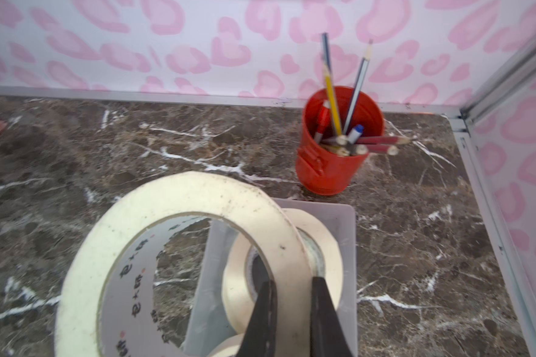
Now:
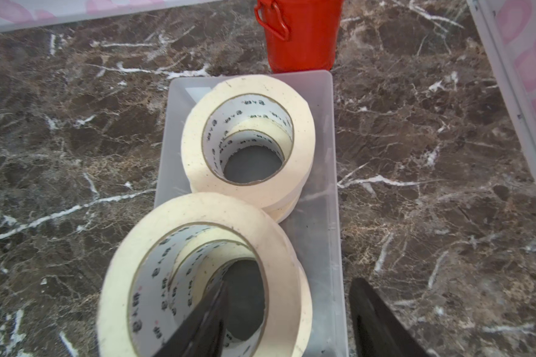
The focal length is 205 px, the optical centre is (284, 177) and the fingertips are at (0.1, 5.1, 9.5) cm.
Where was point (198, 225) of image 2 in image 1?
out of view
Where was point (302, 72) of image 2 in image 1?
[330, 202]
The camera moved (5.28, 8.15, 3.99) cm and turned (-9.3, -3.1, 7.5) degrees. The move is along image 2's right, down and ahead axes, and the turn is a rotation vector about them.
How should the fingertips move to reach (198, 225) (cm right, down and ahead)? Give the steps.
Same point in image 1: out of view, so can't triangulate
Depth ≈ 12.5 cm
Right of the camera = (x − centre x) × depth / focal length = (198 − 284) × 12.5 / 205 = -5.2 cm
Down from the camera = (y − centre y) × depth / focal length = (225 − 177) × 12.5 / 205 = 2.9 cm
Offset = (right, down, depth) − fingertips = (-5.2, 2.9, 12.5) − (0.1, 5.1, 9.5) = (-5.3, -2.2, 3.0) cm
Between the fingers? no
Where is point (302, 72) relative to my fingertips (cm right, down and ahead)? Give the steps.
Same point in image 1: (330, 202)
Lens distortion: small, but non-square pixels can throw off triangulation
Depth ≈ 21.1 cm
Right of the camera ≈ 1.9 cm
Down from the camera ≈ -10.0 cm
Offset = (right, down, depth) − fingertips = (1.9, -10.0, 21.1) − (0.1, 5.1, 9.5) = (1.8, -15.1, 11.6) cm
Between the fingers? no
